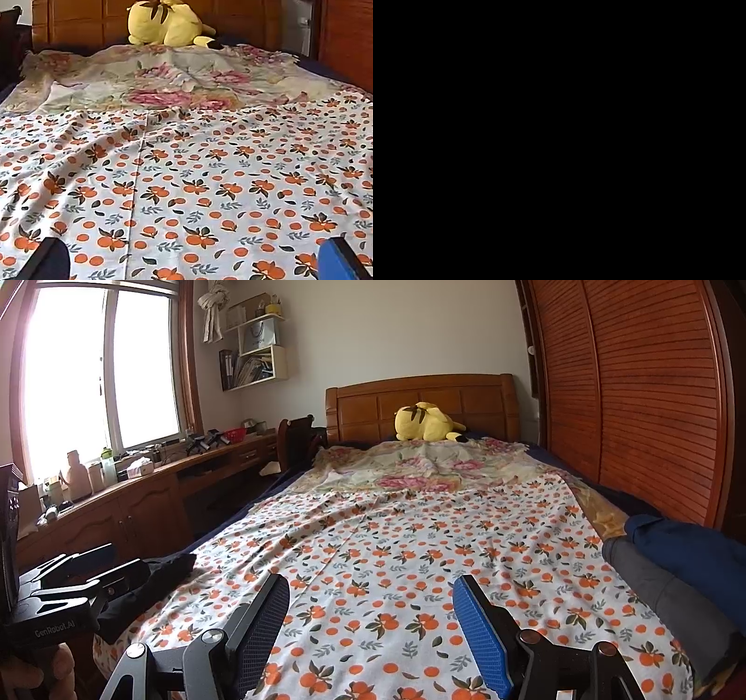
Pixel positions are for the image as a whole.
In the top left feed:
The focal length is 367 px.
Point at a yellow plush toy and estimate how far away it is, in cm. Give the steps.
Location: (167, 23)
Edge pixels: (127, 21), (202, 21)
Apparent span = 202 − 127 = 75 px
Real span ≈ 36.8 cm
Depth = focal length × real span ÷ apparent span = 367 × 36.8 ÷ 75 = 180.1 cm
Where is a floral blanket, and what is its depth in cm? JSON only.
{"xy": [179, 77], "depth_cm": 140.2}
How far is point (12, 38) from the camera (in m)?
1.454
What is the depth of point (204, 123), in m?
0.947
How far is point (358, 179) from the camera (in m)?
0.669
